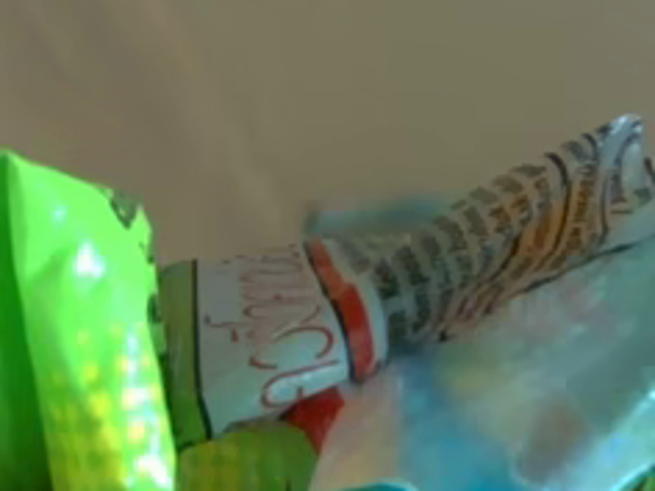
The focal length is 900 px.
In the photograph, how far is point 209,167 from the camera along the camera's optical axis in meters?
0.686

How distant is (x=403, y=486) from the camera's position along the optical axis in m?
0.077

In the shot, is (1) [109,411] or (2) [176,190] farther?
(2) [176,190]

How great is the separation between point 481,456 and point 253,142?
748mm

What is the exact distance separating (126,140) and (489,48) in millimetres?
331

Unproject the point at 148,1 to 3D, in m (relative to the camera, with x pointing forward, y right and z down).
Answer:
(0.608, -0.125, -0.169)

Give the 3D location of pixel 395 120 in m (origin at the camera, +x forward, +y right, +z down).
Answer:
(0.809, 0.057, -0.111)

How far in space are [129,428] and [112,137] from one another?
0.470 m

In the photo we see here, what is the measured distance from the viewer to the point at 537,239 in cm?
9.3

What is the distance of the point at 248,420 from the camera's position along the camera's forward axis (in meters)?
0.086

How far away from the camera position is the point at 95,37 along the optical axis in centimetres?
51.1

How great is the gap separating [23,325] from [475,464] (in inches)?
1.52

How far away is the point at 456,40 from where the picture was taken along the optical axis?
2.365ft

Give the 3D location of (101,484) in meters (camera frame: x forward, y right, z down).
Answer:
(0.066, -0.017, 0.018)

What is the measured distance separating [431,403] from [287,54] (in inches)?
25.99

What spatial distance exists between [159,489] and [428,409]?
2.6 centimetres

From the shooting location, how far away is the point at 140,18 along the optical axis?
1.919ft

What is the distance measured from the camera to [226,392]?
86mm

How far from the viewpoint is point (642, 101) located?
0.810 m
